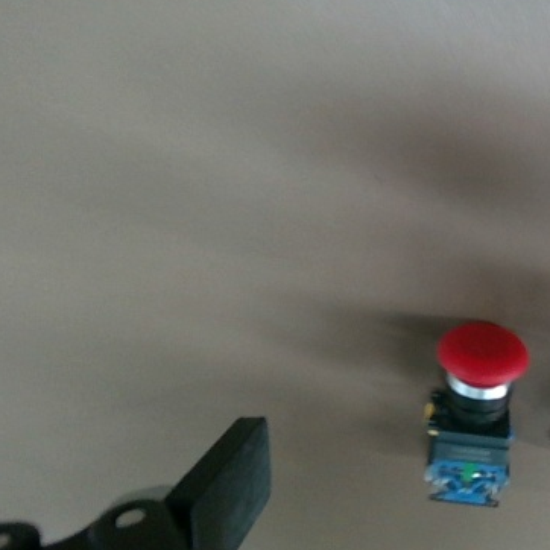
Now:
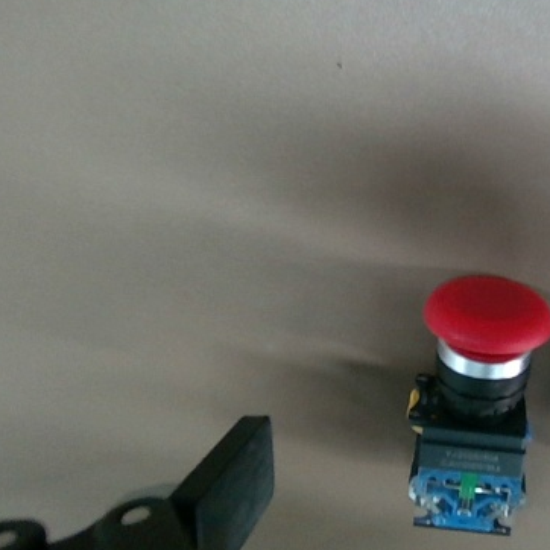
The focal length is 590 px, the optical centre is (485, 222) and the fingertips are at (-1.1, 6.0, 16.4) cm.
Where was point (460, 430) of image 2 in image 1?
[463, 433]
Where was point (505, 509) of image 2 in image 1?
[494, 488]
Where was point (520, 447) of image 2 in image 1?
[505, 445]
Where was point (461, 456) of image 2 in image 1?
[463, 451]
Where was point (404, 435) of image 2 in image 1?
[422, 435]
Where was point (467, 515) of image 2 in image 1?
[467, 492]
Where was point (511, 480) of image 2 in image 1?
[499, 468]
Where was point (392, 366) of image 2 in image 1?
[411, 381]
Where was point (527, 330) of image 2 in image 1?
[510, 365]
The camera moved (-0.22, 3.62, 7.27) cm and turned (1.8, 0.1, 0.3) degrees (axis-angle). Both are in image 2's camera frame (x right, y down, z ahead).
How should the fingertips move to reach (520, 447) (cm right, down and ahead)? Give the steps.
Same point in image 1: (505, 445)
Lens distortion: small, but the parallax is too slight for a reliable depth
Estimated depth ≈ 17.7 cm
Right of the camera = (x - centre x) * depth / focal length = (520 - 485) * 17.7 / 590 = 1.1 cm
Down from the camera = (y - centre y) * depth / focal length = (447 - 222) * 17.7 / 590 = 6.8 cm
From the fingertips = (right, down, depth) - fingertips = (1.1, 6.8, 17.7) - (-1.1, 6.0, 16.4) = (2.2, 0.8, 1.3) cm
Between the fingers? maybe
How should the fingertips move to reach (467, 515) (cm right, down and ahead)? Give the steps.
Same point in image 1: (467, 492)
Lens distortion: small
Without the rotation = (467, 492) rotated by (-1.8, -0.1, -0.3) degrees = (467, 515)
Parallax in x = 467 - 467 = 0 px, too small to triangulate
Estimated depth ≈ 18.3 cm
Right of the camera = (x - centre x) * depth / focal length = (467 - 485) * 18.3 / 590 = -0.6 cm
Down from the camera = (y - centre y) * depth / focal length = (515 - 222) * 18.3 / 590 = 9.1 cm
From the fingertips = (right, down, depth) - fingertips = (-0.6, 9.1, 18.3) - (-1.1, 6.0, 16.4) = (0.5, 3.1, 1.9) cm
Between the fingers? no
